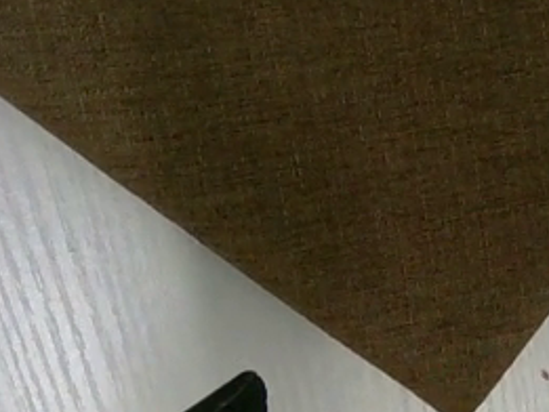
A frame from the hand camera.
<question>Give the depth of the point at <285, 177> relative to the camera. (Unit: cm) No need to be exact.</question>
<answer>22 cm.</answer>
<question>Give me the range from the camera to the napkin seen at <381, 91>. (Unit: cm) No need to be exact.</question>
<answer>23 cm.</answer>
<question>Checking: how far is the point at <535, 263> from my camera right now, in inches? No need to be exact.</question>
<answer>9 in.</answer>
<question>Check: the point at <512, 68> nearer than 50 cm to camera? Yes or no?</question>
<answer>Yes.</answer>
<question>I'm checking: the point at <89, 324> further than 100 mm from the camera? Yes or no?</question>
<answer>Yes.</answer>
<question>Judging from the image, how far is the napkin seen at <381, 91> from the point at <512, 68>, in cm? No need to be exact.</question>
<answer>4 cm.</answer>
